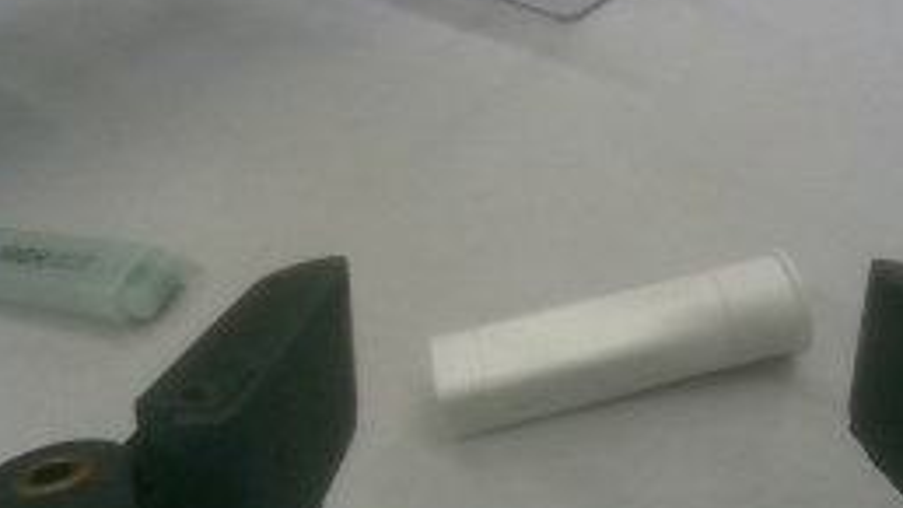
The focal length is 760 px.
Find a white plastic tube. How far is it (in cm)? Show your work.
Position in the image: (526, 366)
Edges: (434, 390), (801, 300)
Size in the image = √((801 - 434)² + (390 - 300)²) = 378 px
Actual size ≈ 8.7 cm
Distance = focal length · actual size / size in the image = 760 · 8.7 / 378 = 17.5 cm
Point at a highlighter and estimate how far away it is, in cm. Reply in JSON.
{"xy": [96, 278], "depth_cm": 22.3}
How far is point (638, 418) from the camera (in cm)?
18.6
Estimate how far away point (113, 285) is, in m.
0.221
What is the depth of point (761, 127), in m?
0.253
